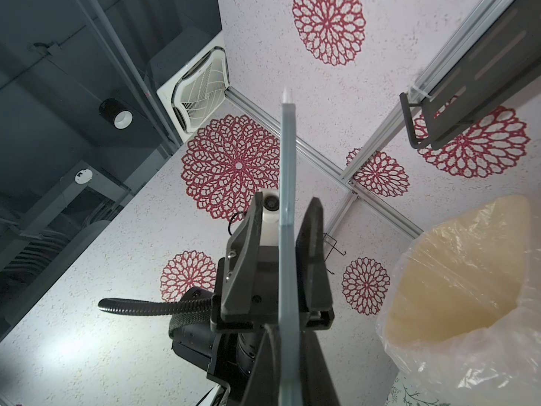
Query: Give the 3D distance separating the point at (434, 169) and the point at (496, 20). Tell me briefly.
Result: Looks like 34.9 centimetres.
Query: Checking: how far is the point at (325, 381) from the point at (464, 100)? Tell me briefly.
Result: Just about 43.8 centimetres.
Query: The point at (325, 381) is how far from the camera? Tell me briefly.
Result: Depth: 6.7 centimetres.
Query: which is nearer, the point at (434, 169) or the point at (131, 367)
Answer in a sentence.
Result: The point at (434, 169) is closest.
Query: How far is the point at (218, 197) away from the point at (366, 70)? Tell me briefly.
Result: About 56.2 centimetres.
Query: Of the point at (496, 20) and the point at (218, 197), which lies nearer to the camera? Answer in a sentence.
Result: The point at (496, 20) is in front.
